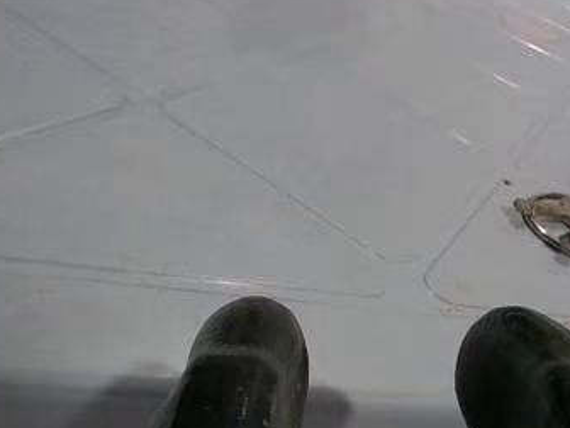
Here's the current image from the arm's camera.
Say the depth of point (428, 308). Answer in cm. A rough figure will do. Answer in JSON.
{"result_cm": 17}
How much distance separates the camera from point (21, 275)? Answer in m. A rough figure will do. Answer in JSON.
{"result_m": 0.15}
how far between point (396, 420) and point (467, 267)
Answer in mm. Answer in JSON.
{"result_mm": 69}
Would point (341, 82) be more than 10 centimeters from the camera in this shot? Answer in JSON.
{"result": true}
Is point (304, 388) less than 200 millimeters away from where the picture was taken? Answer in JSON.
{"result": true}
